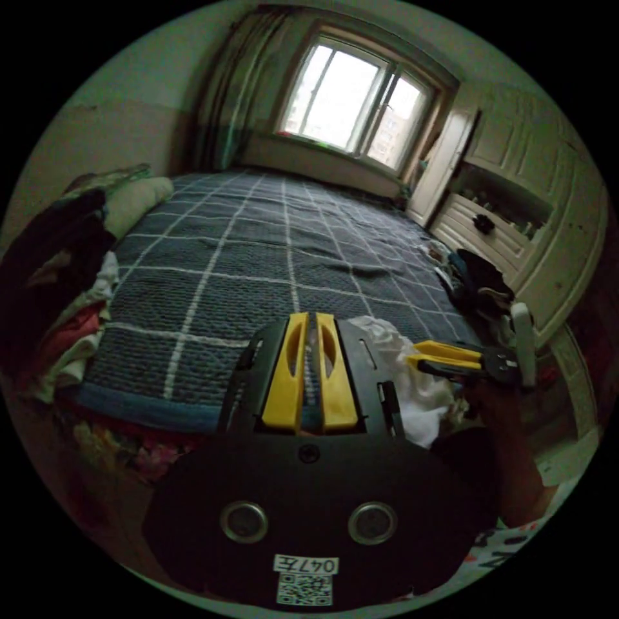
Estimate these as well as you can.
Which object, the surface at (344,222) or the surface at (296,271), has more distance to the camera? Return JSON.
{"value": "surface at (344,222)"}

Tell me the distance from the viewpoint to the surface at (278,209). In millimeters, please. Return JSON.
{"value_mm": 703}

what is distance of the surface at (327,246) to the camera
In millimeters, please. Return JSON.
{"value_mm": 583}

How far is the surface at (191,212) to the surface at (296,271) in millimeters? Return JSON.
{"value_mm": 483}

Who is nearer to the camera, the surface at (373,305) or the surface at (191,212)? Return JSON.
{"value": "surface at (373,305)"}

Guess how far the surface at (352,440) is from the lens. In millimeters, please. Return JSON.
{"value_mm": 50}

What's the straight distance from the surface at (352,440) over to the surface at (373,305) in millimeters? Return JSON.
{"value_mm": 414}

